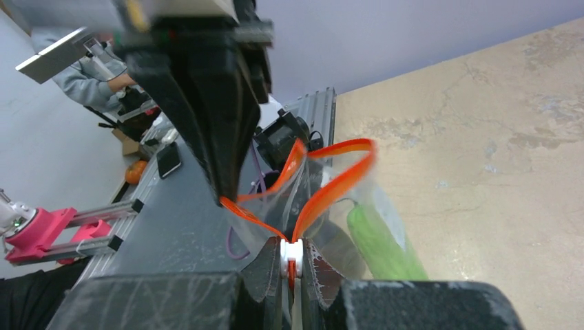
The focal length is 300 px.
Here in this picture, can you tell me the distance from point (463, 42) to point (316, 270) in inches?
28.20

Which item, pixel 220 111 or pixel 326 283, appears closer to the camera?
pixel 326 283

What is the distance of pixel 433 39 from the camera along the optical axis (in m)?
0.643

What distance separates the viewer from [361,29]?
650 millimetres

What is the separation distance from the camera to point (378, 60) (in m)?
0.694

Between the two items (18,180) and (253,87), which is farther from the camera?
(18,180)

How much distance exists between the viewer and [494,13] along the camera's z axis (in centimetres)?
59.0

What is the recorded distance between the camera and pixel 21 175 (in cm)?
199.7

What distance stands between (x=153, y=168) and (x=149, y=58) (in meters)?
0.844

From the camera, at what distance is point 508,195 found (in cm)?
39.2

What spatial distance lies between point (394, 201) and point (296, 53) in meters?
0.438

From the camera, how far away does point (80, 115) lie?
2500mm

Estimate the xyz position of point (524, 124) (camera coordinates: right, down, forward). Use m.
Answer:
(0.350, -0.069, 0.455)

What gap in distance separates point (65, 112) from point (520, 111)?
2.958 meters

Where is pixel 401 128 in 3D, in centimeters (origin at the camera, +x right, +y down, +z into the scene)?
(19.9, -7.7, 56.7)

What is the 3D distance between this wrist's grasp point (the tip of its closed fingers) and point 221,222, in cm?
47.8

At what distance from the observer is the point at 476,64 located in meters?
0.597

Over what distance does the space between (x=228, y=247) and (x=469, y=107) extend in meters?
0.498

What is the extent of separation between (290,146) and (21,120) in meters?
2.521

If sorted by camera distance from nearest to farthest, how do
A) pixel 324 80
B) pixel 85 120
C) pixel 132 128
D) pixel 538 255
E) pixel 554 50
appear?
pixel 538 255 → pixel 554 50 → pixel 324 80 → pixel 132 128 → pixel 85 120

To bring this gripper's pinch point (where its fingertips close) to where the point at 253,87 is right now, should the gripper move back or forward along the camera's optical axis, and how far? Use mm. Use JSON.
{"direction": "forward", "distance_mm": 54}

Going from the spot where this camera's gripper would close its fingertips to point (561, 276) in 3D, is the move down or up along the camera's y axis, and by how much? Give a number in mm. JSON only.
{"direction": "down", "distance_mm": 78}

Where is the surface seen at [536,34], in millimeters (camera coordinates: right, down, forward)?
(470, -264, 580)

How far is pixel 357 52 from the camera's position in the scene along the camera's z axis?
0.689 meters

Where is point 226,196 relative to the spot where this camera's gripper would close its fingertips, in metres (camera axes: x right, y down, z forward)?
(-0.049, -0.016, 0.068)

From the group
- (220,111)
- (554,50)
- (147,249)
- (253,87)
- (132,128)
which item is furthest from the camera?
(132,128)

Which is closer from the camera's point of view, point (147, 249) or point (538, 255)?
point (538, 255)
